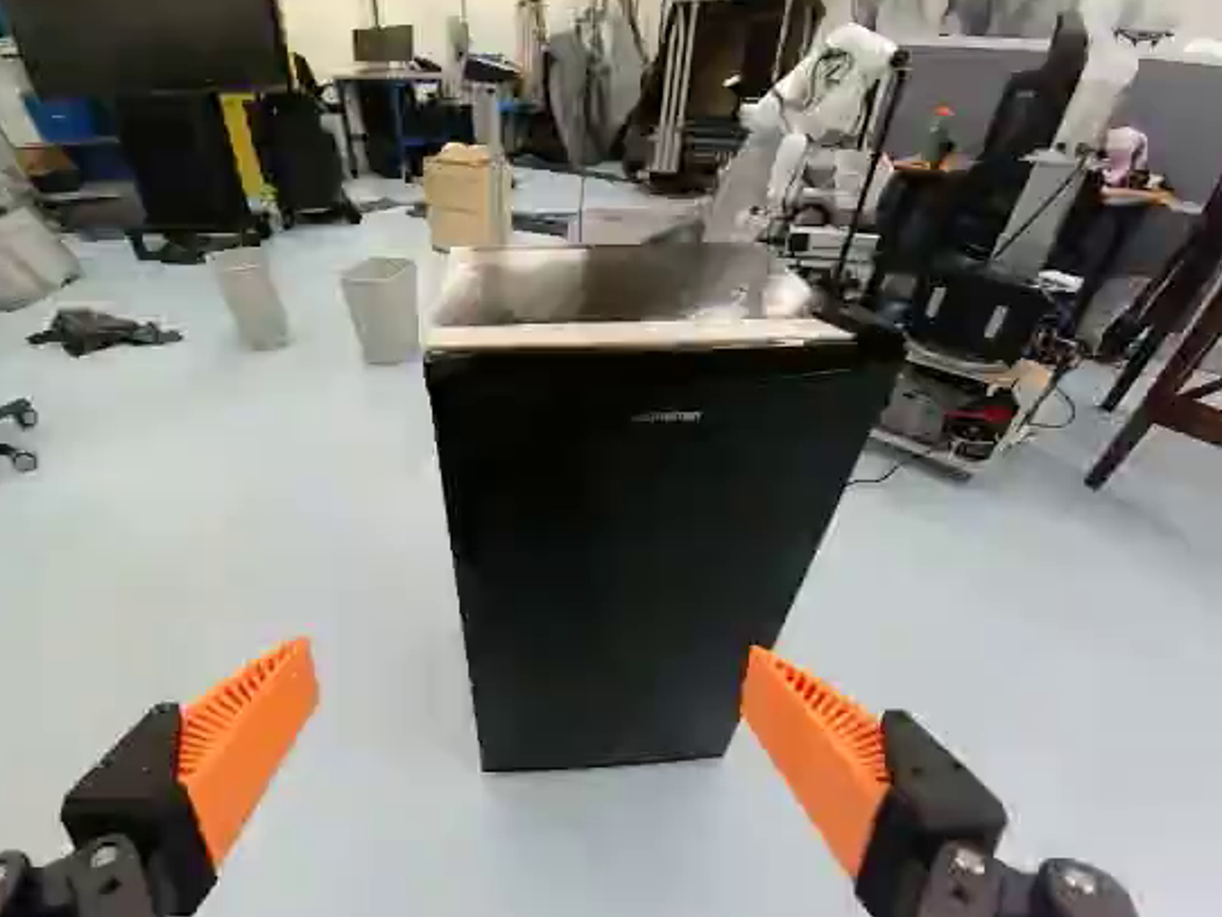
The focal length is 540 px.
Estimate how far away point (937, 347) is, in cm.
155.7
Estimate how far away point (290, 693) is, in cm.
16.0
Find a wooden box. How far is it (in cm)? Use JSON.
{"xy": [462, 195], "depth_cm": 324.4}
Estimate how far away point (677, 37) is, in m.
4.286
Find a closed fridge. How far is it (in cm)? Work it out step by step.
Pixel: (648, 490)
Opposite edges: (445, 520), (852, 472)
Size in pixels = √((852 - 445)² + (520 - 472)²) = 410 px
True size ≈ 45.9 cm
Distance = focal length × true size / size in pixels = 540 × 45.9 / 410 = 60.5 cm
